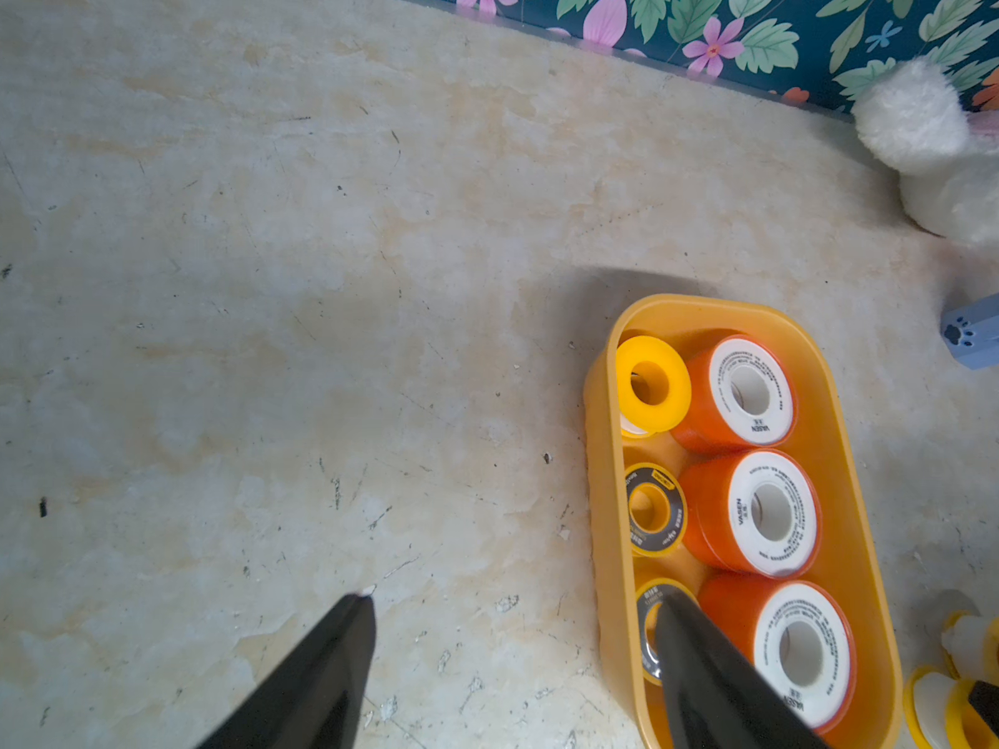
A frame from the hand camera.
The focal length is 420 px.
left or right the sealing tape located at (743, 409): Right.
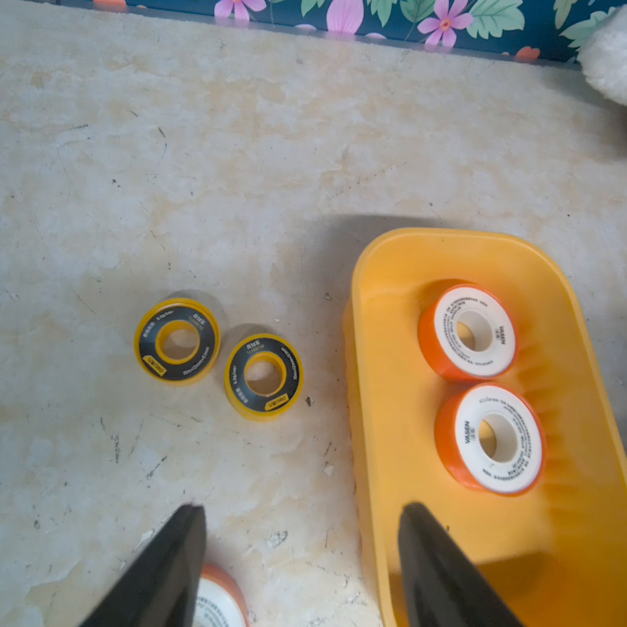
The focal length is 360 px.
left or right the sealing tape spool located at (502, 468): Right.
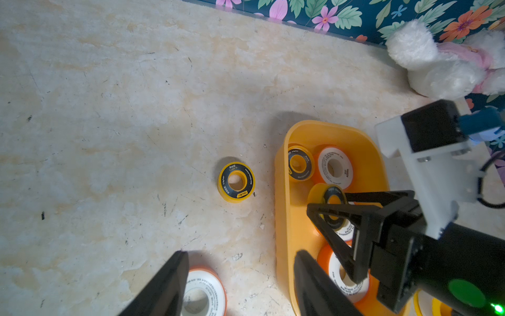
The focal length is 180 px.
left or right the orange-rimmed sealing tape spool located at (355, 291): Right.
